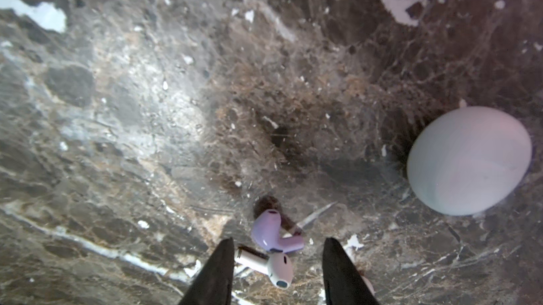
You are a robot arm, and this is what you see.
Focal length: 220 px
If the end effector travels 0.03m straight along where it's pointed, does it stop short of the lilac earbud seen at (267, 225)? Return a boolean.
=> false
